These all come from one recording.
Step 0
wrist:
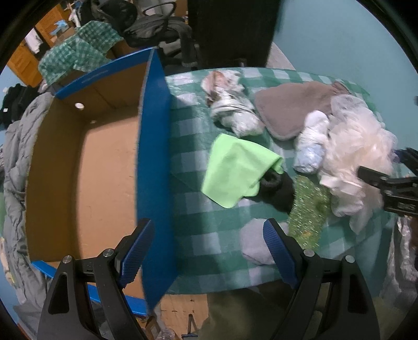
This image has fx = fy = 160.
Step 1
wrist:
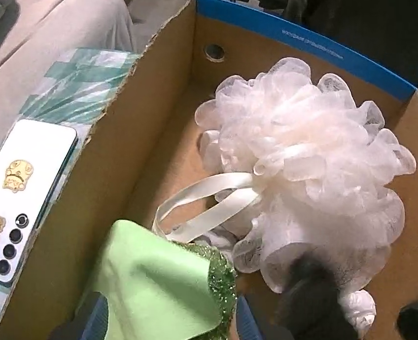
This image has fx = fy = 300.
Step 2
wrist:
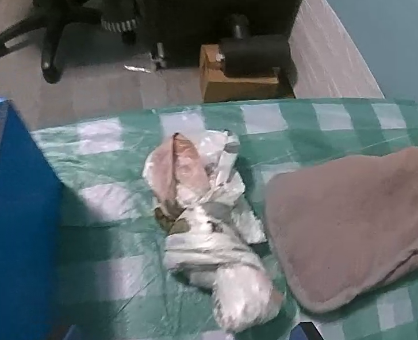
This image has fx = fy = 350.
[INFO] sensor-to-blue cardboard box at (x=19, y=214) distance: 0.170 meters
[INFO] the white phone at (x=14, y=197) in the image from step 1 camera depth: 0.226 meters
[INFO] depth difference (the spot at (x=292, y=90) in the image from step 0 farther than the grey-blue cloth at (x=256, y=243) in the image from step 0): 0.054 meters
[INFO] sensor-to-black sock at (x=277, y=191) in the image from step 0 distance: 0.176 meters
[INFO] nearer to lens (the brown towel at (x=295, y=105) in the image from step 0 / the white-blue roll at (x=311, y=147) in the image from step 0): the white-blue roll
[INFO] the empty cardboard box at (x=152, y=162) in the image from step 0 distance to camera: 0.154 meters
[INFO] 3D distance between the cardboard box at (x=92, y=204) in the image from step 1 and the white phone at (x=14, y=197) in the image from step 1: 0.117 meters
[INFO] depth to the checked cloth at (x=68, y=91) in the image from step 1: 0.299 meters
